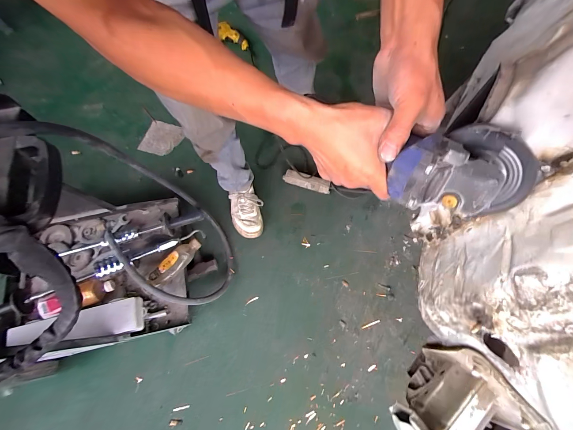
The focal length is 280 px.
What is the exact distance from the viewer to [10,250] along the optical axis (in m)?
0.340

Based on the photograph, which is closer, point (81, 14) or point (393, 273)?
point (81, 14)

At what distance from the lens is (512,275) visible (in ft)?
0.969

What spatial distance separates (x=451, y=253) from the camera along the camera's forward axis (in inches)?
16.42

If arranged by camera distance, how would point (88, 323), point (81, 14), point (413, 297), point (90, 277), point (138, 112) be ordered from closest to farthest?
1. point (81, 14)
2. point (88, 323)
3. point (90, 277)
4. point (413, 297)
5. point (138, 112)

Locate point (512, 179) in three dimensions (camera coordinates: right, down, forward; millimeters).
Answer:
(239, -38, 294)

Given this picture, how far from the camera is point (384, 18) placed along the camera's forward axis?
30.0 cm

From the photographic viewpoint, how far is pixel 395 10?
281 millimetres

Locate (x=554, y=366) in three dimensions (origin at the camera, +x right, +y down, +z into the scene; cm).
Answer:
(27.1, 15.3, 28.0)

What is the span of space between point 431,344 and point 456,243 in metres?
0.229

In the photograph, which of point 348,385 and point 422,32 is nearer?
point 422,32

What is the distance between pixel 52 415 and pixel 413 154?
121.1cm

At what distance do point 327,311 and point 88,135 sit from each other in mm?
810

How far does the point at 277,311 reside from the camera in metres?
0.917

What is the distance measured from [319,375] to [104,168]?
44.42 inches

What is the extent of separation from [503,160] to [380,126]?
0.137 metres

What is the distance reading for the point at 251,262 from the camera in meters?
0.978

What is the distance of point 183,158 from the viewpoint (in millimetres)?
1155

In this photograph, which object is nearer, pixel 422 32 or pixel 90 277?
pixel 422 32

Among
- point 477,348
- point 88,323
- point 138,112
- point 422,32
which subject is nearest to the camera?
point 422,32

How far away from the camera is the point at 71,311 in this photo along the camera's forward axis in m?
0.439

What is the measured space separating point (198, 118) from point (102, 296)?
24.80 inches

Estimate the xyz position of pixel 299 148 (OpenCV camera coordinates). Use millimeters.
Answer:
(54, -271, 1141)
